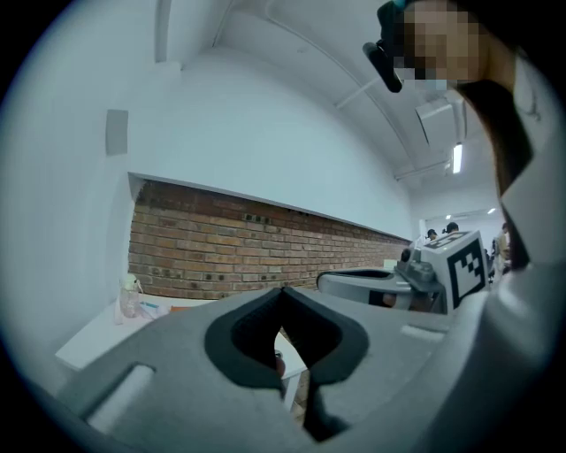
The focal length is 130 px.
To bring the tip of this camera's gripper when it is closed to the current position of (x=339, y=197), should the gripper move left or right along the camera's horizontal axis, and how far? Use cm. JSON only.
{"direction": "right", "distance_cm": 53.6}

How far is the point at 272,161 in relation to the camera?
874 mm

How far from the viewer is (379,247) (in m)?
1.972

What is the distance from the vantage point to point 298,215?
112.2 centimetres

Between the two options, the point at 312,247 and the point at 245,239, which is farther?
the point at 312,247

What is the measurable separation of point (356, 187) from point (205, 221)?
157.3 cm

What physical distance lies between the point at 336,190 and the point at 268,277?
985mm

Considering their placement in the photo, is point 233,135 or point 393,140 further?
point 393,140

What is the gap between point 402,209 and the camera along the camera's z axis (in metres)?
2.660

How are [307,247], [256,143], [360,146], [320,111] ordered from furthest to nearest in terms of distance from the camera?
[360,146]
[320,111]
[307,247]
[256,143]

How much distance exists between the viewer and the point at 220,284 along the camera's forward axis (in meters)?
0.767

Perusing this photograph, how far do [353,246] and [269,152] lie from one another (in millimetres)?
1391

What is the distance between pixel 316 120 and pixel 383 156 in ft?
7.093

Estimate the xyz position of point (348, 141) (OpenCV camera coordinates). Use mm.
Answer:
(857, -1102, 1486)

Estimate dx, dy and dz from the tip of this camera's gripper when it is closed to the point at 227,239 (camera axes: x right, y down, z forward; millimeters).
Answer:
(-363, 40, 713)

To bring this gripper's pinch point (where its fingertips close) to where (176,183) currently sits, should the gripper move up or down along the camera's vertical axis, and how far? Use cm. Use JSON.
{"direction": "up", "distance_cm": 28.3}

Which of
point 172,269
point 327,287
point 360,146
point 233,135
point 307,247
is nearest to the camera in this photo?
point 327,287

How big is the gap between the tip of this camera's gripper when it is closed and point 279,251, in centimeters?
90.6

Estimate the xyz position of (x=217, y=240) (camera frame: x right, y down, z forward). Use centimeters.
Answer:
(-40.8, 9.7, 79.1)

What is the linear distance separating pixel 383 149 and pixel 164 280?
3.772 m

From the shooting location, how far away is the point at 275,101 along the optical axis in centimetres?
94.1

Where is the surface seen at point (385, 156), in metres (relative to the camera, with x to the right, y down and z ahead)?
(2.283, -1.535, 2.356)

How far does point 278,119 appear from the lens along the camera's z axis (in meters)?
0.935

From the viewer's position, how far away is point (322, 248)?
1234 millimetres

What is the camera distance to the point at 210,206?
2.579 feet

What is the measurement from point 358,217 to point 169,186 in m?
1.717
